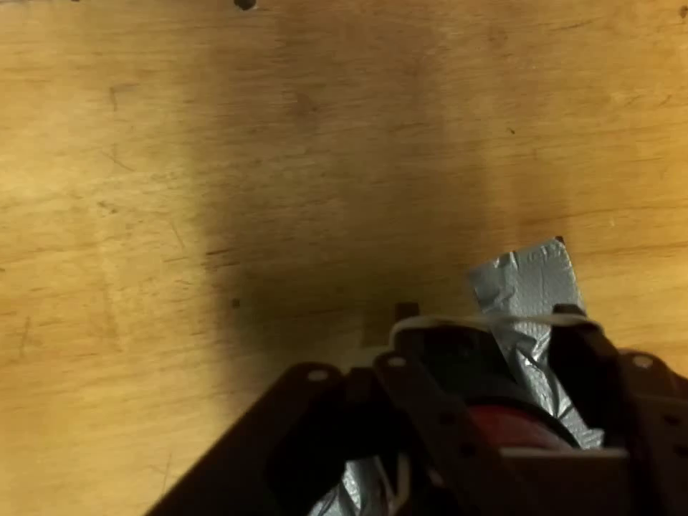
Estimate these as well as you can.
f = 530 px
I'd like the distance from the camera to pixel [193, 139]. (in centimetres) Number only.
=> 23.6
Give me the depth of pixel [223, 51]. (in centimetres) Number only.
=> 23.3
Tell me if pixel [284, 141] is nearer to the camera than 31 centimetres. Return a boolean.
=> true
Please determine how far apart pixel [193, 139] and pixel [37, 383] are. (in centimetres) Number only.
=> 12.6
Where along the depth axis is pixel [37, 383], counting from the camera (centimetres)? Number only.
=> 24.3
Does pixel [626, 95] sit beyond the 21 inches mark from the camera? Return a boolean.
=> false
